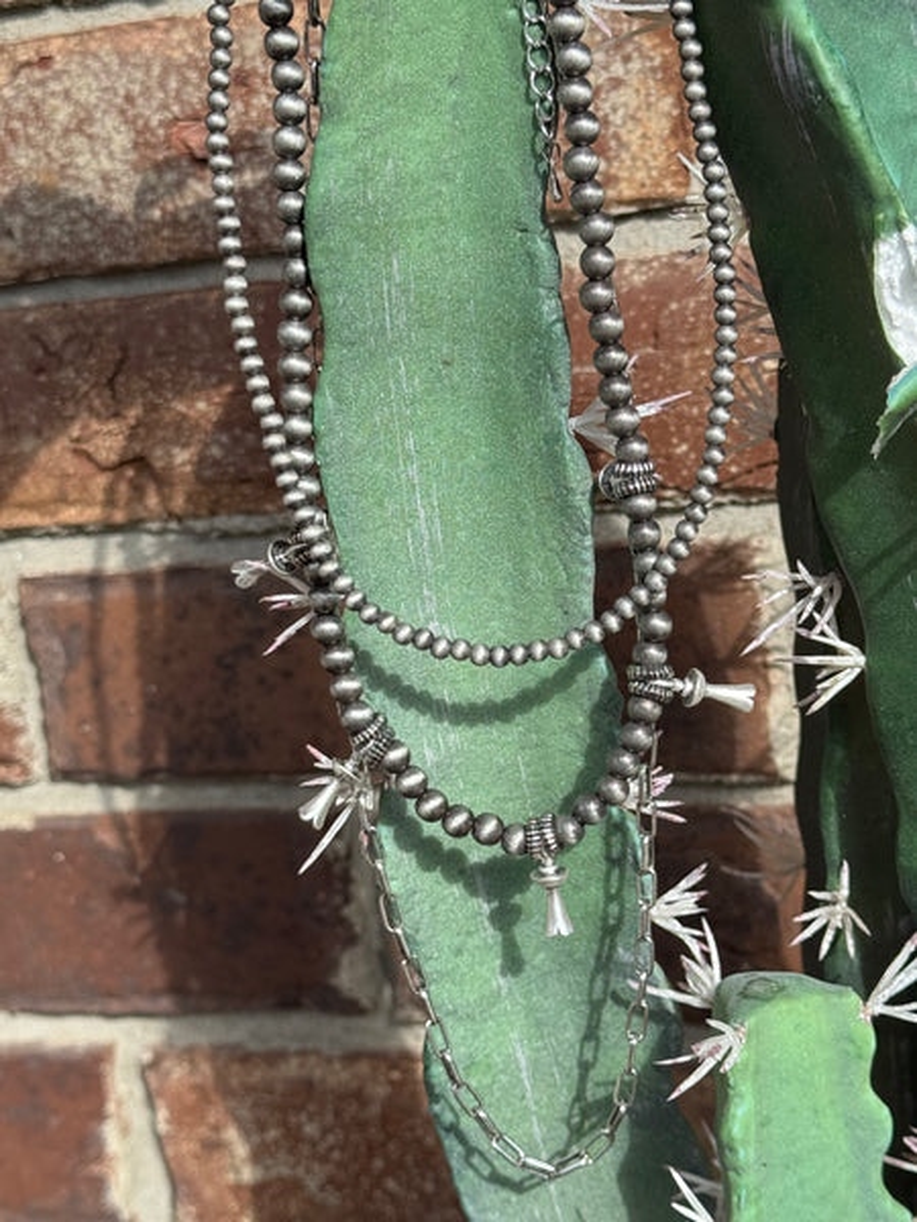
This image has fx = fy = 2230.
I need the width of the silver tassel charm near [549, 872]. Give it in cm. Somewhere near 0.9 cm.
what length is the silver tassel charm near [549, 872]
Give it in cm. I'd guess 2.9 cm.
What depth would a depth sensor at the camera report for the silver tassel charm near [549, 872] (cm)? Roughly 54.4 cm.
